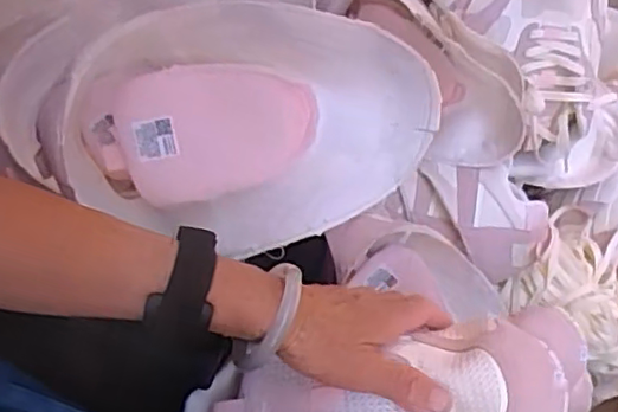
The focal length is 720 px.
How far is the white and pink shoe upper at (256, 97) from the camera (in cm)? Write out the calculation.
Opposite edges: (64, 130), (436, 130)
Real span ≈ 22.8 cm
Span in the image = 436 − 64 = 372 px
Distance = focal length × real span / span in the image = 720 × 22.8 / 372 = 44.1 cm
